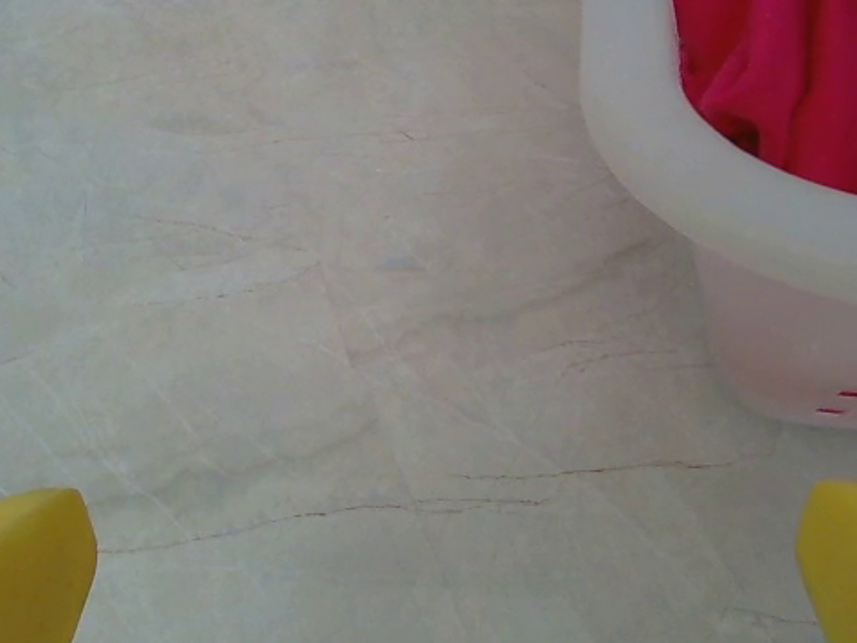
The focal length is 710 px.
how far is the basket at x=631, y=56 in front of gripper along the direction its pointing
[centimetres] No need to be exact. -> Approx. 3 centimetres.
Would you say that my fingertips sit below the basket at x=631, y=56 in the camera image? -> Yes.
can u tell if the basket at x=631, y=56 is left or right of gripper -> Right.
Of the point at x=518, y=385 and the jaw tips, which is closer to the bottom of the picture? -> The jaw tips.
